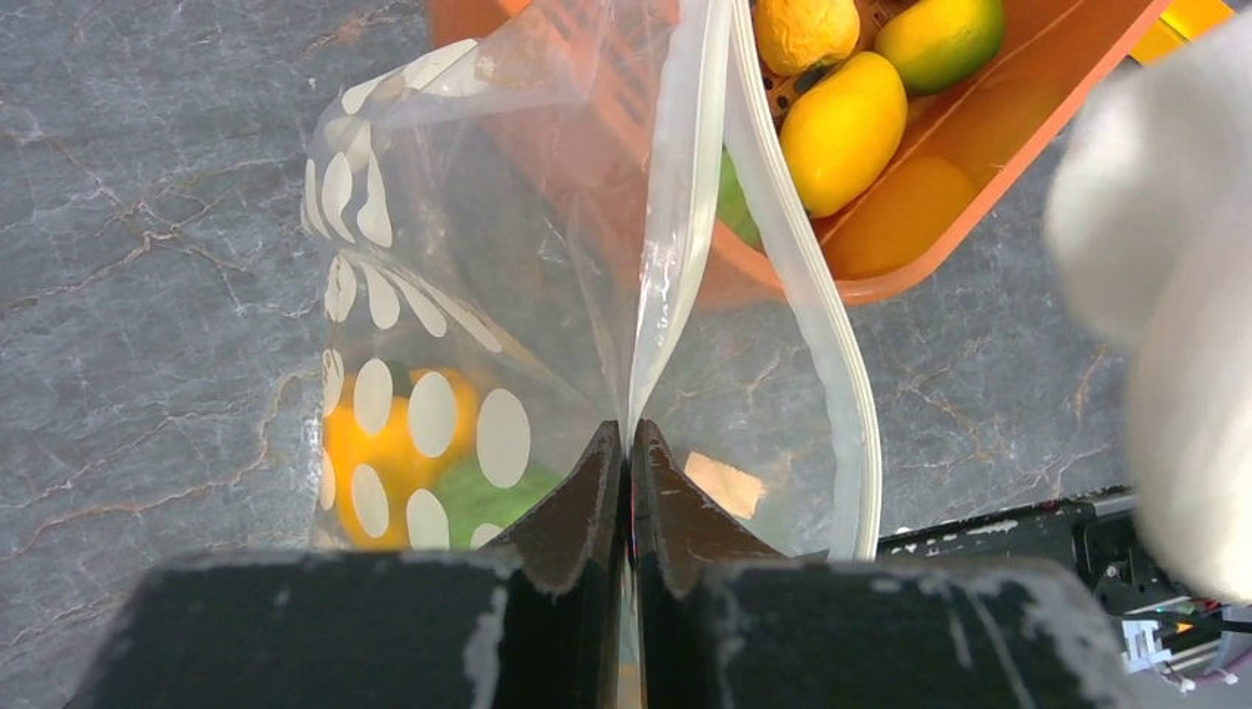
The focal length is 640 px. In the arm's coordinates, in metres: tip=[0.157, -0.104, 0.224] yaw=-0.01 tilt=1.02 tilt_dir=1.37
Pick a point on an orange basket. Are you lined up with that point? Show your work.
Orange basket: pixel (984, 126)
Spot straight below the gripper: (515, 432)
Error right in the picture ≈ 0.222 m
Error up in the picture ≈ 0.154 m
Picture right, in the arm's axes = (cos(yaw), sin(yaw)) = (cos(-0.01), sin(-0.01)) = (1.000, -0.010)
Picture up, in the arm's axes = (-sin(yaw), cos(yaw)) = (0.010, 1.000)
Move = error right * picture right + error up * picture up = 0.222 * (1.000, -0.010) + 0.154 * (0.010, 1.000) = (0.224, 0.152) m
Target = tip + move = (0.157, -0.104) + (0.224, 0.152) = (0.381, 0.048) m
Distance to move = sqrt(0.224^2 + 0.152^2) = 0.271 m
Lined up (within 0.02 m)? 0.271 >= 0.02, so no
